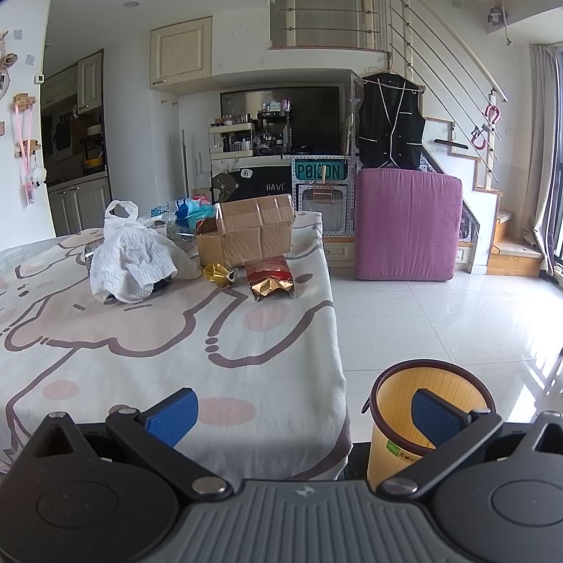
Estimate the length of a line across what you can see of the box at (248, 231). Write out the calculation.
True size ≈ 14.1 cm
Edge pixels: (196, 239), (291, 226)
Apparent size = √((291 − 196)² + (239 − 226)²) = 96 px
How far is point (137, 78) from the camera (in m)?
1.61
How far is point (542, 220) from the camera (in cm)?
220.7
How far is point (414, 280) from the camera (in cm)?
218.3
